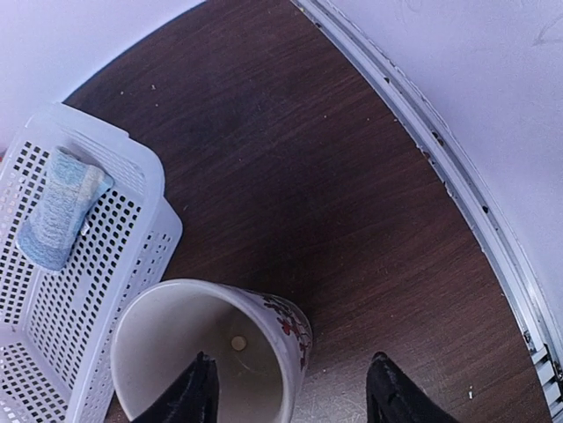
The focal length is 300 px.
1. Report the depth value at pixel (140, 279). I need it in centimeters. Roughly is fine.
21
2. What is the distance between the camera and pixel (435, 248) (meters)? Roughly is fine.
0.23
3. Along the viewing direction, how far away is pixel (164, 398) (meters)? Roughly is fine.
0.06
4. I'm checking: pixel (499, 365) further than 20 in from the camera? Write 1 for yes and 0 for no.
0
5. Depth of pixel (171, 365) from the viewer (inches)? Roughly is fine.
6
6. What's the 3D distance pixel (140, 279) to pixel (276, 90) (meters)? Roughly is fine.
0.23
